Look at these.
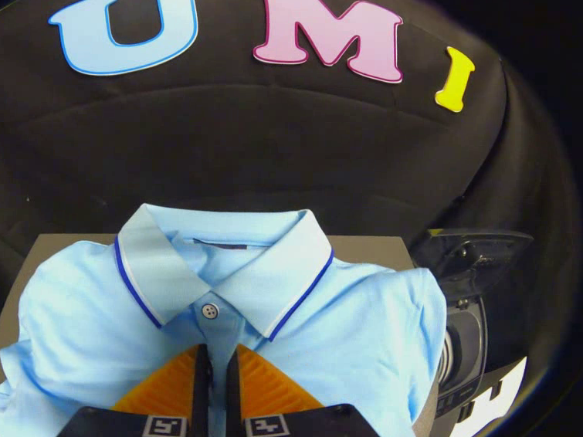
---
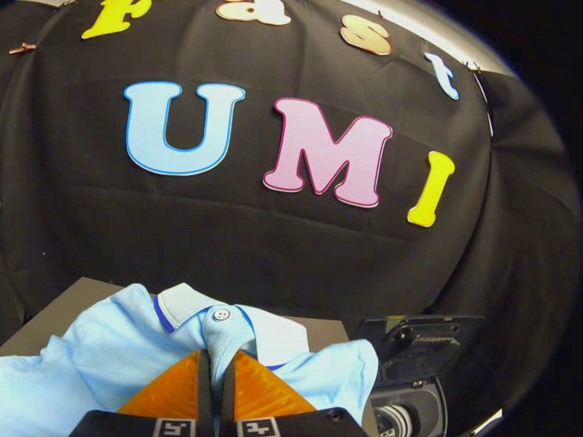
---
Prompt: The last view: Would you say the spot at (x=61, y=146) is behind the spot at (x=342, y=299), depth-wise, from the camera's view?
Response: No

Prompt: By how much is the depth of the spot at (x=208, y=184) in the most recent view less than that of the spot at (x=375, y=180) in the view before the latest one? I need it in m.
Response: 0.151 meters

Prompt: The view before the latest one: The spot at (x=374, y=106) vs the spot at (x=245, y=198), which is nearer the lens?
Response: The spot at (x=374, y=106)

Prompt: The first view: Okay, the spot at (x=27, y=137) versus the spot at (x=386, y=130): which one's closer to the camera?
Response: The spot at (x=27, y=137)

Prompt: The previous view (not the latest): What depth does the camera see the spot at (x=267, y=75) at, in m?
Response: 0.448 meters

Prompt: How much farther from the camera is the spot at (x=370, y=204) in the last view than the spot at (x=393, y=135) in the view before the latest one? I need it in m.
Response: 0.099 meters

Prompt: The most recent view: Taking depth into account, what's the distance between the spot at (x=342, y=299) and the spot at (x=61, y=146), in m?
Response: 1.083 meters

